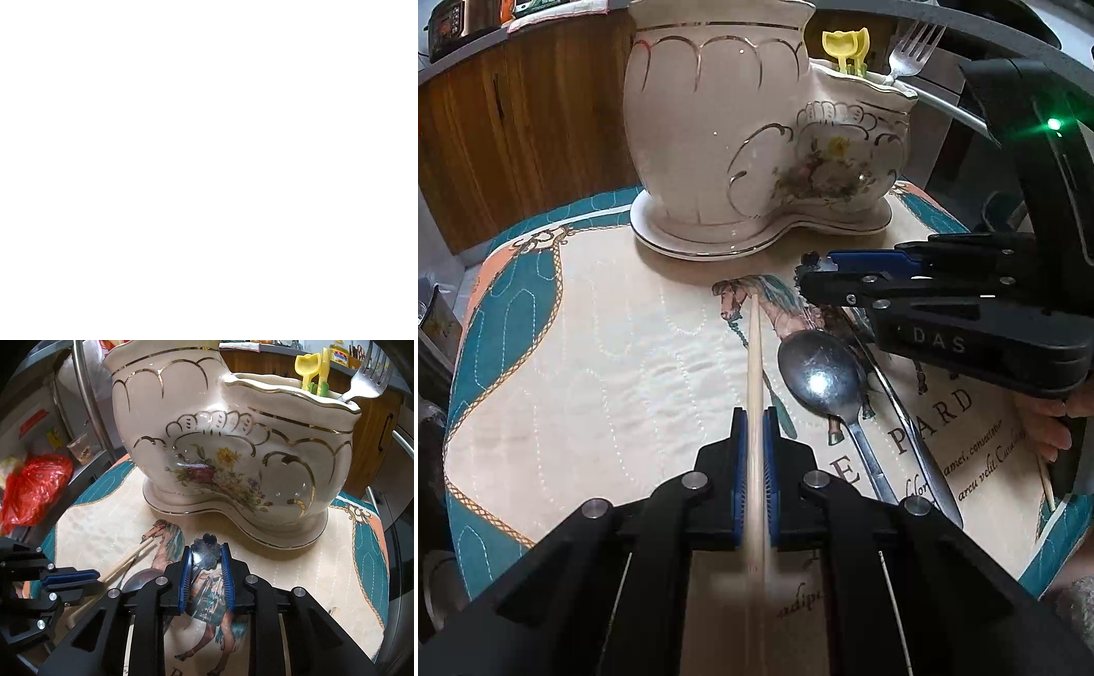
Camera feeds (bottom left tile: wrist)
Measured point to point, the dark flower-shaped utensil handle seen at (208, 553) and the surface at (249, 497) are 6 centimeters apart.
The Euclidean distance from the surface at (124, 419) to the surface at (82, 528) measures 16 centimeters.
The distance from the camera to the dark flower-shaped utensil handle seen at (208, 553) comes out to 13 centimeters.
As the crow flies, the surface at (173, 391) to the surface at (96, 563) is 16 centimeters.
Looking through the camera, the surface at (257, 593) is about 7 centimeters away.
Going straight from the surface at (197, 427) to the surface at (257, 593) covers 9 centimeters.
